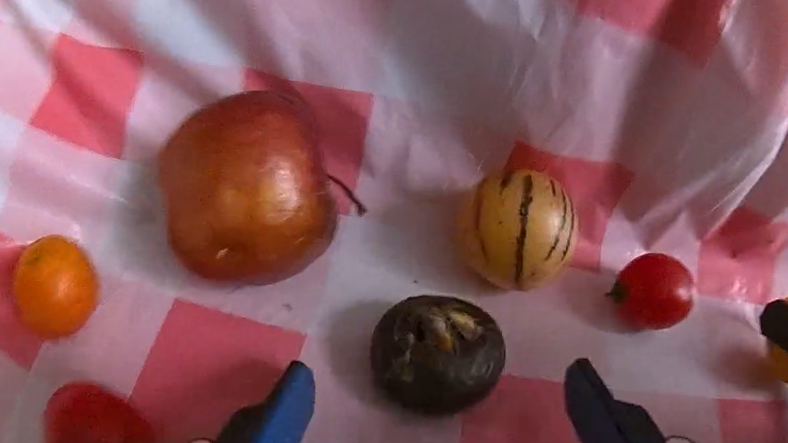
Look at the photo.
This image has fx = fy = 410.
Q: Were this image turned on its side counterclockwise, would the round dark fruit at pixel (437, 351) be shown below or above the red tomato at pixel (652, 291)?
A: below
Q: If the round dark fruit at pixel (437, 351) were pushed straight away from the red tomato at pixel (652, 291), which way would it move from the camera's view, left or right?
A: left
